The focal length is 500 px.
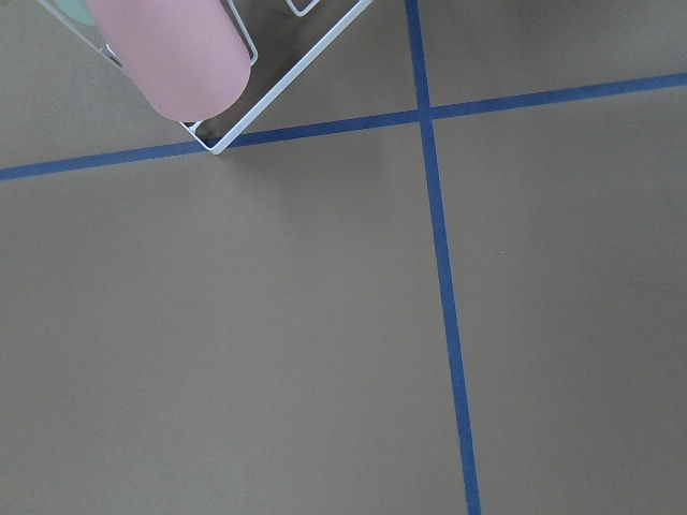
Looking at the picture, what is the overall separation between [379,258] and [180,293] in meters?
0.164

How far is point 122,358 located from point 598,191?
0.400 meters

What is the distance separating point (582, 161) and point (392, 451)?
0.875 ft

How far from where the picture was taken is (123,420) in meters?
0.407

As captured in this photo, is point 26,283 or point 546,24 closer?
point 546,24

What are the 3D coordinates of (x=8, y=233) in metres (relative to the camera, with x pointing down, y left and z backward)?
(-0.023, 0.287, -0.425)

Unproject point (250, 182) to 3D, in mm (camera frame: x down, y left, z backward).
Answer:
(-63, 76, -407)

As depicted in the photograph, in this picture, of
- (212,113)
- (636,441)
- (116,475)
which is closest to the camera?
(212,113)

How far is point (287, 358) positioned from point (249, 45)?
0.253 meters

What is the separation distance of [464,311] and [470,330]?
1.6cm

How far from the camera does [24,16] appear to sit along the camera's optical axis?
0.434m

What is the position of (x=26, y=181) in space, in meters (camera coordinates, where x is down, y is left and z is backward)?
(-0.067, 0.272, -0.426)

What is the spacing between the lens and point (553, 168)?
385 millimetres

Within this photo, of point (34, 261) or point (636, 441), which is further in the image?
point (34, 261)

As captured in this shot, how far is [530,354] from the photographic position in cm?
38.0

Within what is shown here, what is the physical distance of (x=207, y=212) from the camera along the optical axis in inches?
16.12

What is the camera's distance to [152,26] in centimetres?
27.4

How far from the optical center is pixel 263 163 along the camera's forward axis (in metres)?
0.407

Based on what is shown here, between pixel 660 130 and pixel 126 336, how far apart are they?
45.1cm

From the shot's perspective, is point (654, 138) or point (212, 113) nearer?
point (212, 113)

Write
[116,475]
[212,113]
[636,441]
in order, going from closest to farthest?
[212,113] → [636,441] → [116,475]

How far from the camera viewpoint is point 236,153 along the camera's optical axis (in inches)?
16.13

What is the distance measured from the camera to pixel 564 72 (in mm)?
388
